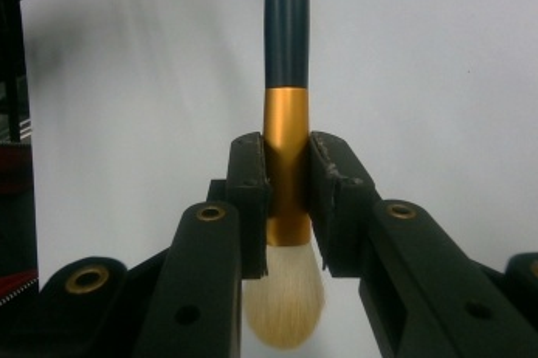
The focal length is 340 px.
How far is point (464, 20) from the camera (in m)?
0.25
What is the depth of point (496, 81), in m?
0.22
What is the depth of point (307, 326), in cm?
9.3
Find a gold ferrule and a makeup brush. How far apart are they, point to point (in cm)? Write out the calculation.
Gold ferrule: pixel (286, 99), depth ≈ 8.5 cm
Makeup brush: pixel (282, 298), depth ≈ 9.0 cm
Difference in the image plane ≈ 5.2 cm
Depth difference = 9.0 - 8.5 = 0.5 cm
Distance = √(difference in the image plane² + depth difference²) = √(5.2² + 0.5²) = 5.2 cm
